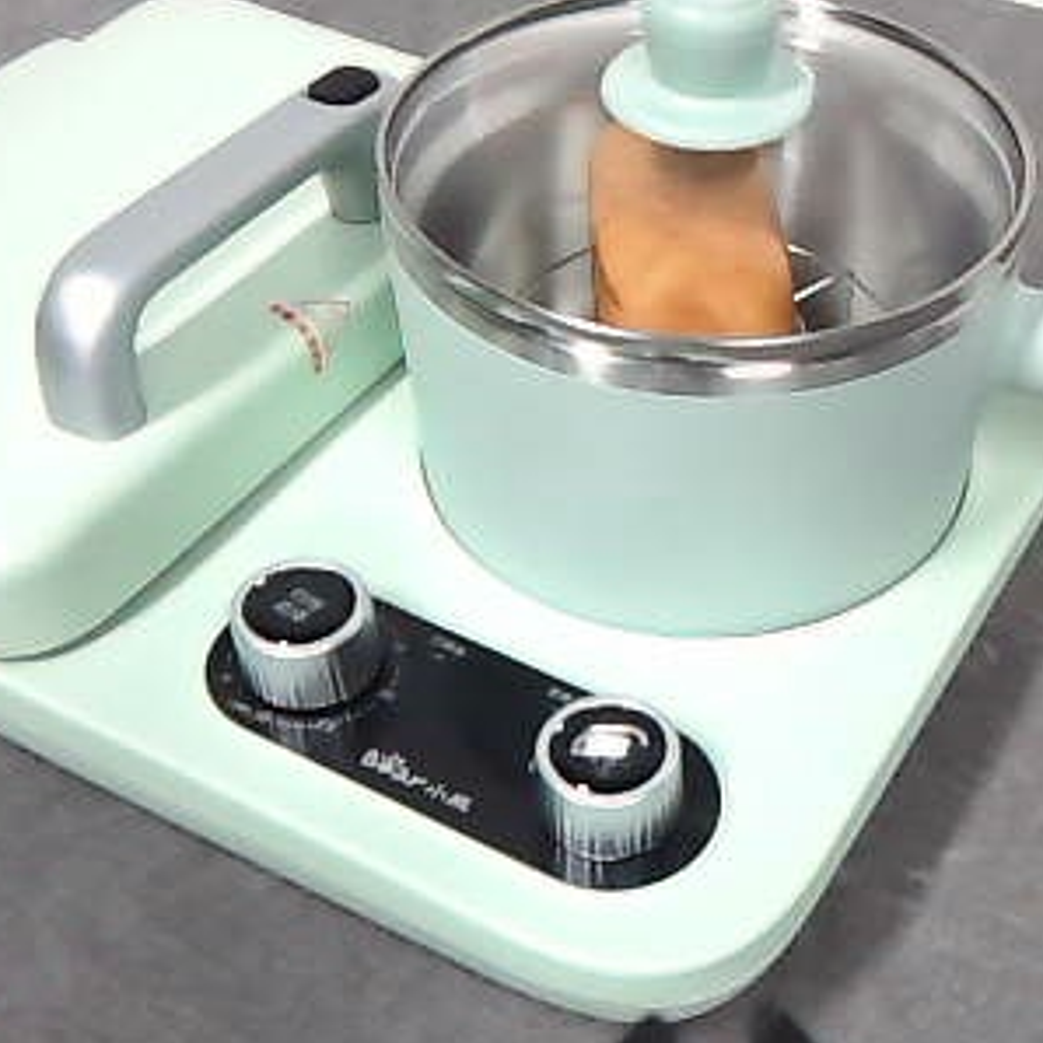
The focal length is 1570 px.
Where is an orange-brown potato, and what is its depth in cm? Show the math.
Position in the image: (691, 253)
Endpoints: (593, 231), (782, 231)
Size in pixels = 782 - 593 = 189 px
Real size ≈ 4.6 cm
Distance from the camera = focal length × real size / size in pixels = 1570 × 4.6 / 189 = 38.2 cm
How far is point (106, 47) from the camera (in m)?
0.521
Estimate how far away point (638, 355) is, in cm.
33.6
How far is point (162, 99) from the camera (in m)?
0.498
